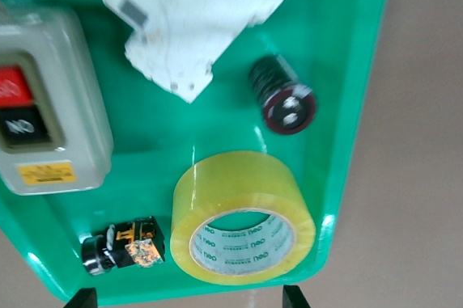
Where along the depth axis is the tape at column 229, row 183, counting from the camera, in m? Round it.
0.22
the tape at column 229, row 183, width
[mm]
101
